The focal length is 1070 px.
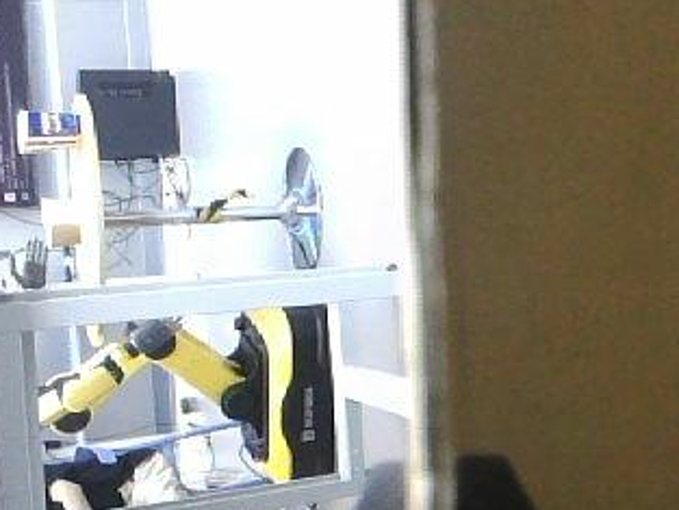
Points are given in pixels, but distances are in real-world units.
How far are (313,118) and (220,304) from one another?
6.265ft

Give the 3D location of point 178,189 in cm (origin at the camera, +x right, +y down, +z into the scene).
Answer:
(-81.1, -33.2, 555.5)

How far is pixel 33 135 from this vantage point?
12.094ft

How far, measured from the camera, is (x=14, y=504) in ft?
5.810

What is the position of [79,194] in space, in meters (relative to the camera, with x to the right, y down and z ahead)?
(-0.853, -0.201, 3.641)

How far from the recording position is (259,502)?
311.5cm

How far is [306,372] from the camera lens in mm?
3520

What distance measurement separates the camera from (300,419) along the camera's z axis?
352.9 cm

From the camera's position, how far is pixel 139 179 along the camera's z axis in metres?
5.654

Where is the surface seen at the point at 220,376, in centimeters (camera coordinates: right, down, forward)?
(-40.6, 41.8, 372.9)

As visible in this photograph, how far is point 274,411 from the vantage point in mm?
3524

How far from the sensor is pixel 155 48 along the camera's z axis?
5882 mm

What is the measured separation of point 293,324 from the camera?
3.516 metres
